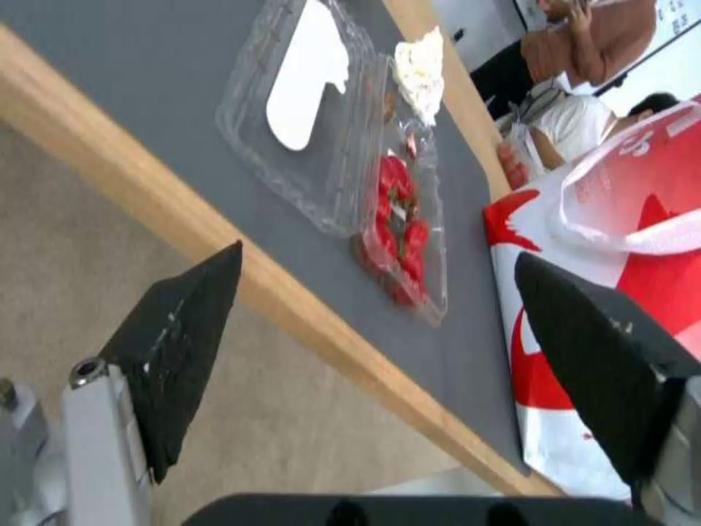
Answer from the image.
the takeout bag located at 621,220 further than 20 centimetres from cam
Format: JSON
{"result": true}
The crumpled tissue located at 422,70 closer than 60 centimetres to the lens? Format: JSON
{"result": true}
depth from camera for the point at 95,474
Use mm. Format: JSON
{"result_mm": 59}
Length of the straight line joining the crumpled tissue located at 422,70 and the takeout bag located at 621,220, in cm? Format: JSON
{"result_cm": 25}
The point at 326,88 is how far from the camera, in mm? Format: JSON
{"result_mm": 309}
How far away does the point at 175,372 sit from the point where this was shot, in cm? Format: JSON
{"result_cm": 9}
